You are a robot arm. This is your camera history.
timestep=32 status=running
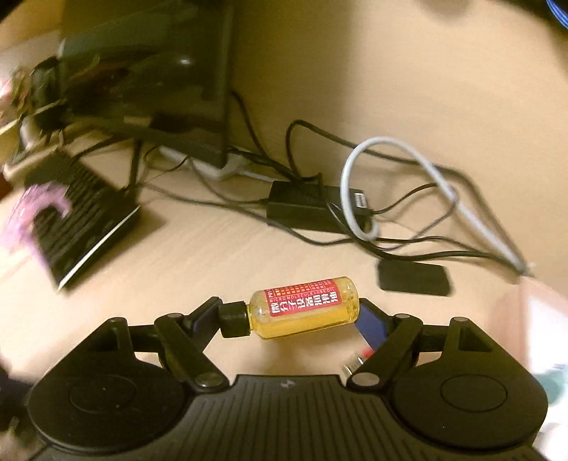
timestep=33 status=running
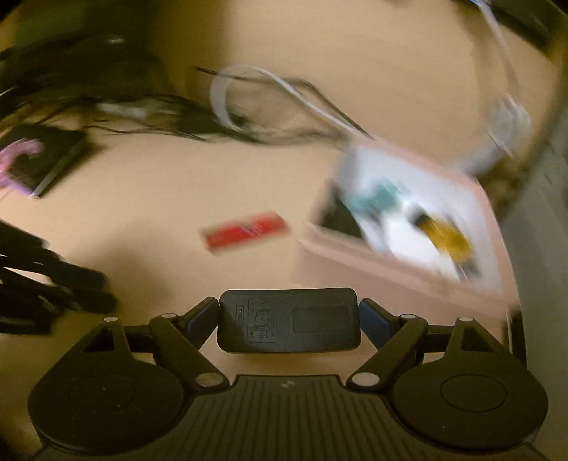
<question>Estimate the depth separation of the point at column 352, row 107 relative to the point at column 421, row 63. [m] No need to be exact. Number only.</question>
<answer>0.09</answer>
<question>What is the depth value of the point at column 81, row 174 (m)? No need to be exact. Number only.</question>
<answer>0.31</answer>
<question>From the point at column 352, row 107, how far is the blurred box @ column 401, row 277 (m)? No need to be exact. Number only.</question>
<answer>0.29</answer>
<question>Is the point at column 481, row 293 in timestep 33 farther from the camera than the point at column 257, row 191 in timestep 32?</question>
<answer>Nope.</answer>
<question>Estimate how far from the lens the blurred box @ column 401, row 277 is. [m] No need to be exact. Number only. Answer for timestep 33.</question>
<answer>0.18</answer>
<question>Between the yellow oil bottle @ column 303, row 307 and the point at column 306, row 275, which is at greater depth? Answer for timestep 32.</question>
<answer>point at column 306, row 275</answer>
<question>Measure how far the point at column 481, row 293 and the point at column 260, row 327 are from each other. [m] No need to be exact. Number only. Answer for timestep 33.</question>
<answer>0.17</answer>
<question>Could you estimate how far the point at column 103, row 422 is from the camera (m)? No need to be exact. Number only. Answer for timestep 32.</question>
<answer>0.03</answer>
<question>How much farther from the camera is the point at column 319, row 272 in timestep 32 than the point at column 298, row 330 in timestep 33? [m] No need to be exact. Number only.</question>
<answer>0.13</answer>
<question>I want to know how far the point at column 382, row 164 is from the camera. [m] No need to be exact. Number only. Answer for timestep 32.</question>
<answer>0.29</answer>
